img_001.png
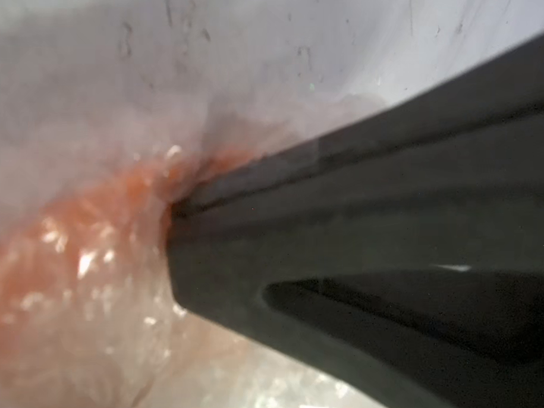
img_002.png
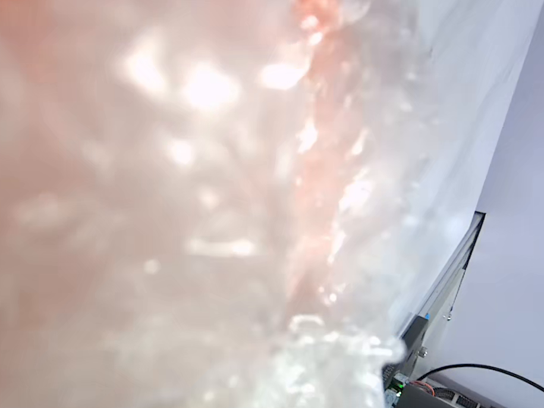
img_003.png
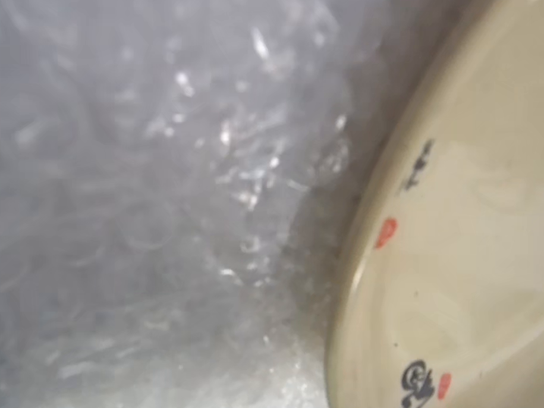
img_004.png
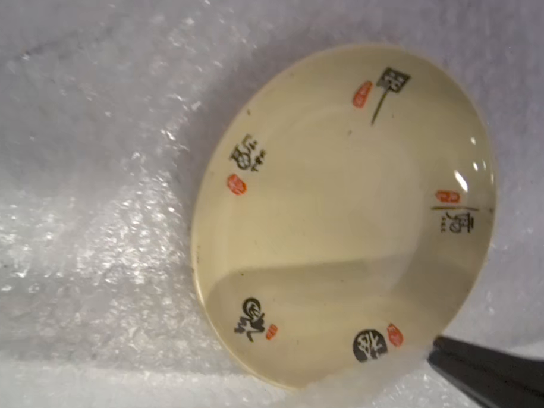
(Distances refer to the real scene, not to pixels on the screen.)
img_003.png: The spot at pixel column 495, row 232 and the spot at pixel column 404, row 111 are 4.8 centimetres apart.
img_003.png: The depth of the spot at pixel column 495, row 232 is 11.6 centimetres.
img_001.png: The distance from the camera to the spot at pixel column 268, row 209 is 6.5 centimetres.
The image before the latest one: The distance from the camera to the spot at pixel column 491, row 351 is 14.2 centimetres.
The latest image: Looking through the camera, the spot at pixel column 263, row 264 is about 20.0 centimetres away.
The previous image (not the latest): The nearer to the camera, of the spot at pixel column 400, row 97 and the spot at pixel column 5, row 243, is the spot at pixel column 5, row 243.
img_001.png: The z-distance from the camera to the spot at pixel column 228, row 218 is 6.9 centimetres.
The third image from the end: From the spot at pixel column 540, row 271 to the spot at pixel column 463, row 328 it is 12.8 centimetres.
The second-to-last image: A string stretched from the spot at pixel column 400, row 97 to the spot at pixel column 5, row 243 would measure 7.7 centimetres.
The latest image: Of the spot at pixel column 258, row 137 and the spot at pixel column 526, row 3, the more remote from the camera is the spot at pixel column 526, row 3.
